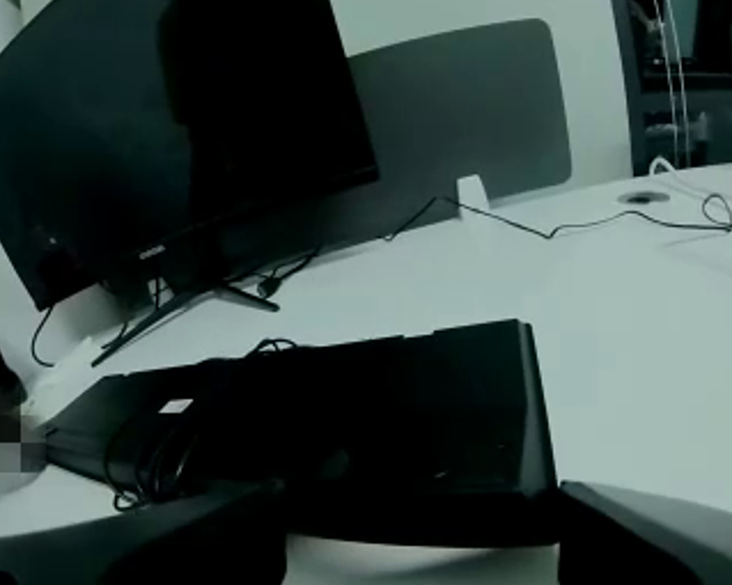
The camera's distance to the point at (657, 432) comes out to 11.0 cm.
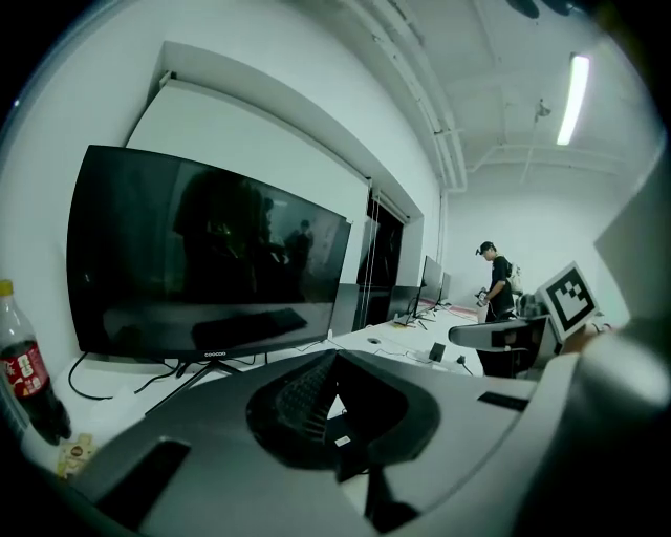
The camera's distance to the point at (387, 294) comes out to 166.2 cm.
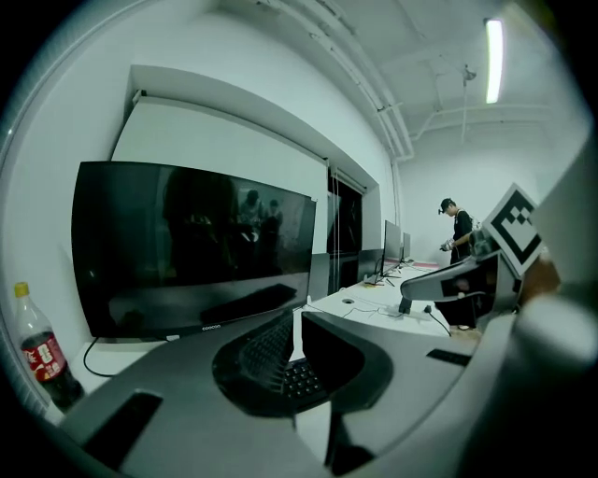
The camera's distance to the point at (356, 151) comes out to 116.1 cm.
